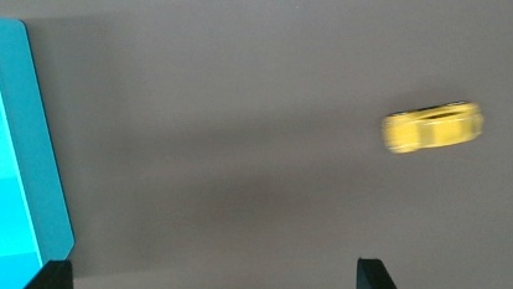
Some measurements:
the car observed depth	566 millimetres.
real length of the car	123 millimetres.
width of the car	49 millimetres.
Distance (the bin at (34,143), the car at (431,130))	465 millimetres.
